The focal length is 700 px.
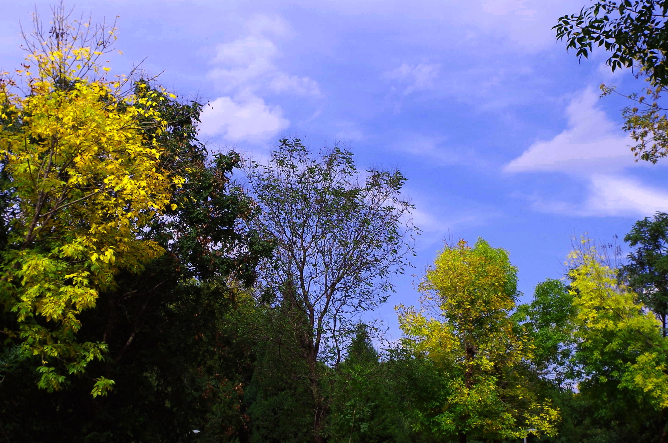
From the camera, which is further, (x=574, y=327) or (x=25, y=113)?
(x=574, y=327)

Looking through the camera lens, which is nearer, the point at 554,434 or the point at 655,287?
the point at 554,434

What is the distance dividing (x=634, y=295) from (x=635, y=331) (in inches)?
83.5

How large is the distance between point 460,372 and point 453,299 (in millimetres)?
3104

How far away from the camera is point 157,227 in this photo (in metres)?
20.5

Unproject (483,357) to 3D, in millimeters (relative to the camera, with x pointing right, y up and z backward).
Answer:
(6253, -5724, -29585)

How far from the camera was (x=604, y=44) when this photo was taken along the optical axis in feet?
30.6

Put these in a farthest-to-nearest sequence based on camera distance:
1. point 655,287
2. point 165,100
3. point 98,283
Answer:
point 655,287, point 165,100, point 98,283

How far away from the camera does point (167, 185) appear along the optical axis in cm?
1842

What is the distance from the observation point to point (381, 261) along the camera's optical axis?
91.1 feet

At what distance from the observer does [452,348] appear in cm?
2904

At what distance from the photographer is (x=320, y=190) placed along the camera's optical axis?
90.9 ft

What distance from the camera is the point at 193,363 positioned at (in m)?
22.9

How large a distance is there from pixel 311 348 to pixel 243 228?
20.5 ft

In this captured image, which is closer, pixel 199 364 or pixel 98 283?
pixel 98 283

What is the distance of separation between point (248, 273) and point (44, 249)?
7.65 metres

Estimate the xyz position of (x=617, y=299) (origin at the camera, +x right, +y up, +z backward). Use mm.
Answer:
(13917, -3859, -35102)

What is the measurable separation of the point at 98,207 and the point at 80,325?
10.2 ft

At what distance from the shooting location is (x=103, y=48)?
1710 centimetres

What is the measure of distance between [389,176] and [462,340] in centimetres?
785

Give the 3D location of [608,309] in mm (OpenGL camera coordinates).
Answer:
(13527, -4364, -35223)

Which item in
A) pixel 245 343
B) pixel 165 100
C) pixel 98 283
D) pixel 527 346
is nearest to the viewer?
pixel 98 283

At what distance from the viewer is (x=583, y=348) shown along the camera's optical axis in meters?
35.7
